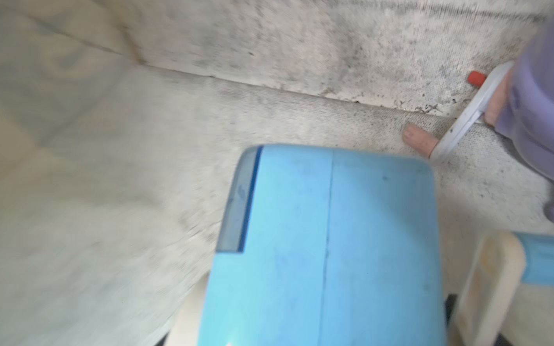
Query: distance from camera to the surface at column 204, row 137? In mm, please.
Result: roughly 216 millimeters
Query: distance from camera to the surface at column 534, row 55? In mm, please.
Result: roughly 121 millimeters
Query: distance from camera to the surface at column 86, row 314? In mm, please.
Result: roughly 165 millimeters
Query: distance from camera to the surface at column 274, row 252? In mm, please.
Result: roughly 64 millimeters
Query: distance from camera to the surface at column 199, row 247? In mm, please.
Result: roughly 173 millimeters
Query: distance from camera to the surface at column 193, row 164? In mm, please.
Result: roughly 204 millimeters
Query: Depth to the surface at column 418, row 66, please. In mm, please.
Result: roughly 191 millimeters
